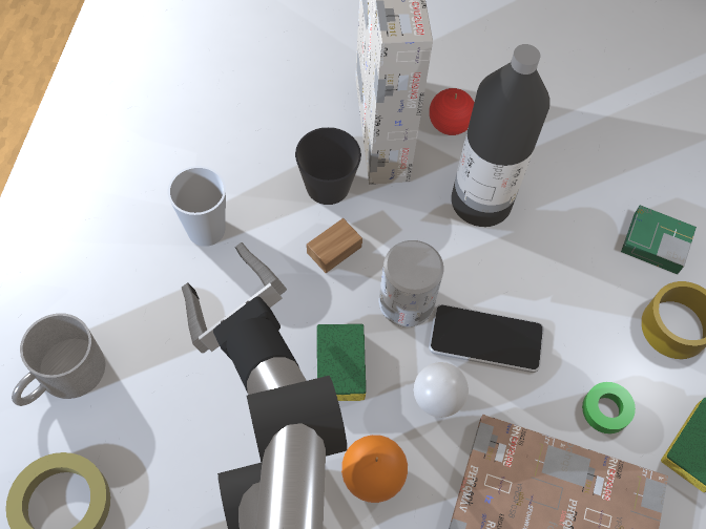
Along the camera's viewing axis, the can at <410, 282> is 1068 mm out.
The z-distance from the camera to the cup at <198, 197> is 1191 mm.
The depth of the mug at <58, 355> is 1125 mm.
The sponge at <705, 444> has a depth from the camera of 1072 mm.
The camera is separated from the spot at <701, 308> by 1165 mm.
